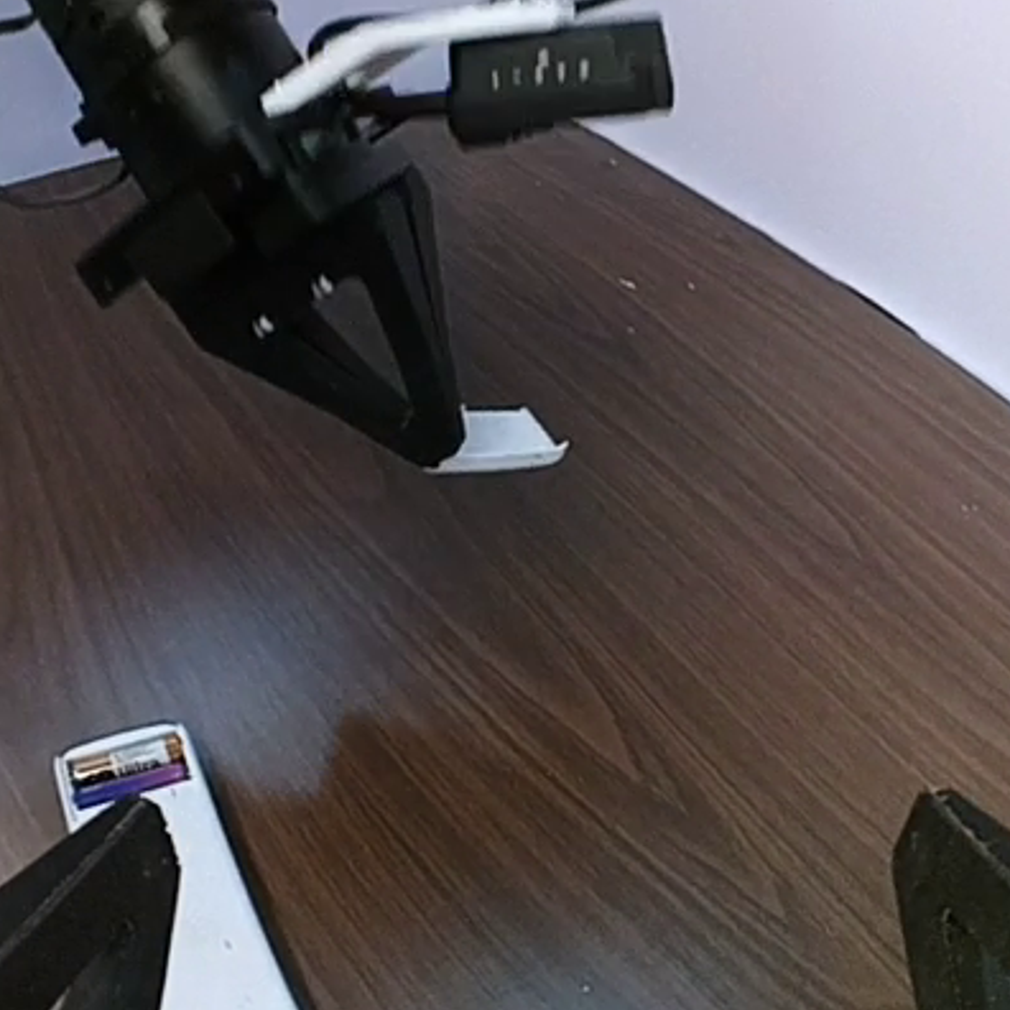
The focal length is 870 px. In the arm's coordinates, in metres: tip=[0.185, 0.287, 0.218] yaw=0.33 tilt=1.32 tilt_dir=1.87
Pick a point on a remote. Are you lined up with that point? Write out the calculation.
Remote: at (207, 914)
Where the gripper would land if lowered straight down: below the picture
Gap right in the picture ≈ -0.082 m
Gap up in the picture ≈ 0.043 m
Picture right, in the arm's axes = (cos(yaw), sin(yaw)) = (cos(0.33), sin(0.33)) = (0.946, 0.324)
Picture up, in the arm's axes = (-sin(yaw), cos(yaw)) = (-0.324, 0.946)
Move = gap right · picture right + gap up · picture up = -0.082 · (0.946, 0.324) + 0.043 · (-0.324, 0.946) = (-0.092, 0.014) m
Goal = tip + move = (0.185, 0.287) + (-0.092, 0.014) = (0.093, 0.301) m
Length of the move = √((-0.092)² + 0.014²) = 0.093 m
Lined up (within 0.02 m)? 0.093 ≥ 0.02, so no
